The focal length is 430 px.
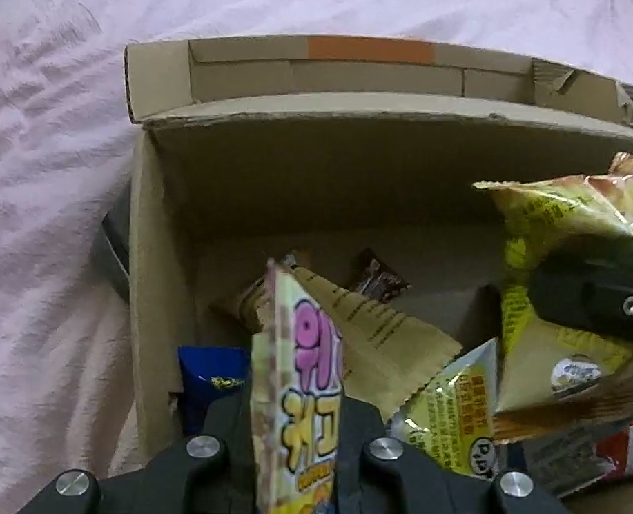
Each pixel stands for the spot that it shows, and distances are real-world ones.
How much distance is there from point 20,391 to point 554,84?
17.10 inches

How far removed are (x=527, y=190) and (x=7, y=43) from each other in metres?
0.38

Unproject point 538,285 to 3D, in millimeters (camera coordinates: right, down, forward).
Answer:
(66, 8, 114)

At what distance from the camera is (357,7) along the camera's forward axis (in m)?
0.54

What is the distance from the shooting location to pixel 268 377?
2.66 inches

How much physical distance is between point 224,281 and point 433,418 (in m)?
0.12

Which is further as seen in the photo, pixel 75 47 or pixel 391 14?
pixel 391 14

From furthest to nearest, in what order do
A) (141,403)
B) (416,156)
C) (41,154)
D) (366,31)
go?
(366,31) → (41,154) → (416,156) → (141,403)

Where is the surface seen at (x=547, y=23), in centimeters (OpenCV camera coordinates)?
(41.9, -41.4, 59.3)

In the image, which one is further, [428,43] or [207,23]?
[207,23]

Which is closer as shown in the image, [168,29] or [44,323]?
[44,323]

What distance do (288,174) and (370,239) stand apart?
8.0 centimetres

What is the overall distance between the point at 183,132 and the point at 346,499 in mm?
112

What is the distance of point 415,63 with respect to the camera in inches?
11.73

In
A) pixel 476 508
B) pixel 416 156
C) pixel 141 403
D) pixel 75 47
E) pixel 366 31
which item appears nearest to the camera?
pixel 476 508

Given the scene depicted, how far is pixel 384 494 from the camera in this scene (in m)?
0.07

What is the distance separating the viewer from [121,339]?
0.22m

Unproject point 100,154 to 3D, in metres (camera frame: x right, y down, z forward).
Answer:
(-0.163, -0.078, 0.287)

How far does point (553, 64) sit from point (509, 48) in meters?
0.24

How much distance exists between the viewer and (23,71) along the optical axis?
0.27 m

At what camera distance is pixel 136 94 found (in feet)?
0.41

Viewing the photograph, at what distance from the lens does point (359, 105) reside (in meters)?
0.14

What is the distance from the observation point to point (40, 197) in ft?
0.83
